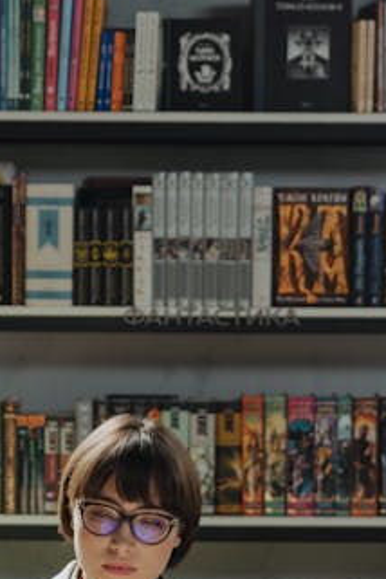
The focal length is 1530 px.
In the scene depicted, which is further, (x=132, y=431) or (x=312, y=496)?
(x=312, y=496)

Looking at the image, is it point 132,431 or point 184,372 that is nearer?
point 132,431

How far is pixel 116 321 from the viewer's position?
10.1ft

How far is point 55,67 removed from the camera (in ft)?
10.1

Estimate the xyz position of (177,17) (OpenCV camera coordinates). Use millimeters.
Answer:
(-33, -592, 3341)

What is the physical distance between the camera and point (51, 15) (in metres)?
3.08

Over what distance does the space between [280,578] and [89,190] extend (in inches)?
37.6

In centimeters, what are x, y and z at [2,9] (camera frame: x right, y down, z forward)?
(-38, -56, 308)

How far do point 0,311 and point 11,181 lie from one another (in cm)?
28

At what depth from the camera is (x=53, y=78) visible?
3084 millimetres

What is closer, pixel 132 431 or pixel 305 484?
pixel 132 431

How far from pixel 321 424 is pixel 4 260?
73 cm

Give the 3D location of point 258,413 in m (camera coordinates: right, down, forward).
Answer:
(0.13, 0.25, 3.11)

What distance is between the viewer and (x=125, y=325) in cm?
308

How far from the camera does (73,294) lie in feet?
10.2

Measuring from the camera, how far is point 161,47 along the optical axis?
3.13m

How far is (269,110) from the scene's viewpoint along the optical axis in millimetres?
3106

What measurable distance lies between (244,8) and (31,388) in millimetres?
956

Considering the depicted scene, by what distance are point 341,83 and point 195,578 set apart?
1.12 metres

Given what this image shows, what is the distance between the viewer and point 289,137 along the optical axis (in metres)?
3.10

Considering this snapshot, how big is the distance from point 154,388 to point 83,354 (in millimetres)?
173
